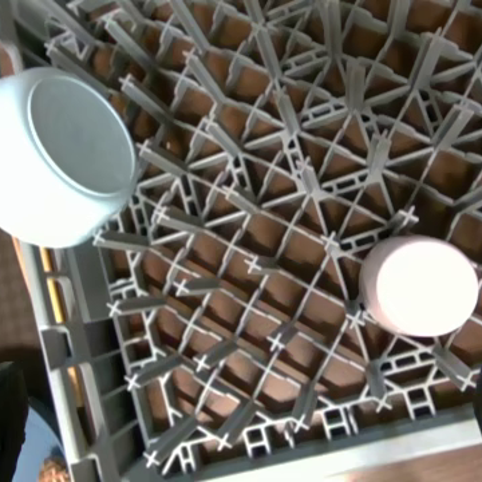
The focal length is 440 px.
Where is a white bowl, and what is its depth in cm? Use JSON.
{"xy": [39, 145], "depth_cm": 24.2}
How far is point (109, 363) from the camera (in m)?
0.374
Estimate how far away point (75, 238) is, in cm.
28.3
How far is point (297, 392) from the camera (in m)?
0.336
